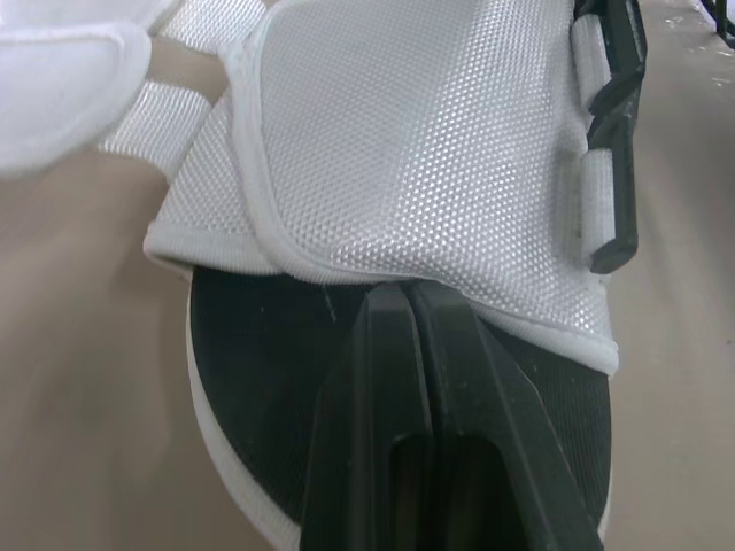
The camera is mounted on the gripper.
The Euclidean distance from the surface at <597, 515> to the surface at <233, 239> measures 10 centimeters.
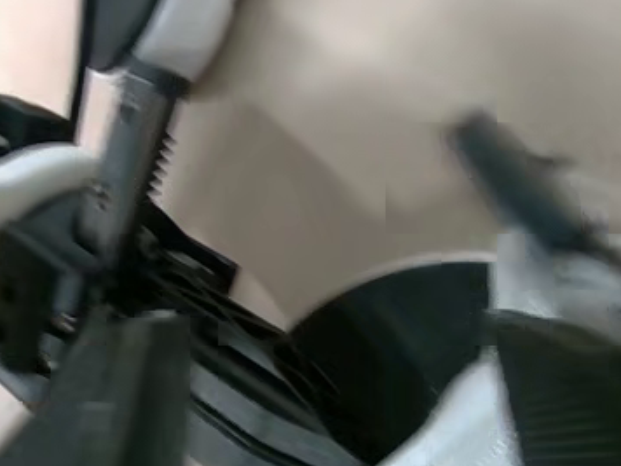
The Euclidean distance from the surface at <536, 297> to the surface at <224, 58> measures 17 centimeters.
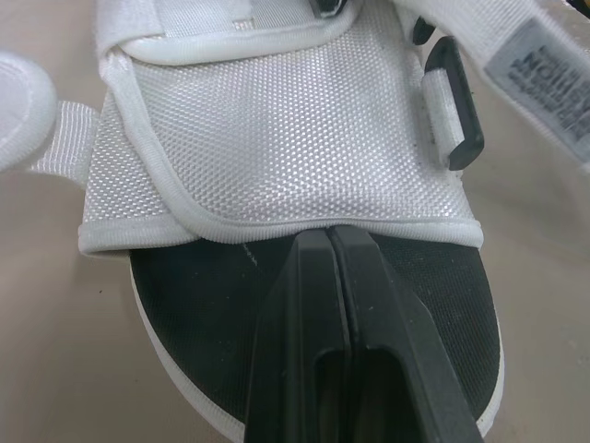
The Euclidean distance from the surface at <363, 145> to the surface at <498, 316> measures 8 centimeters.
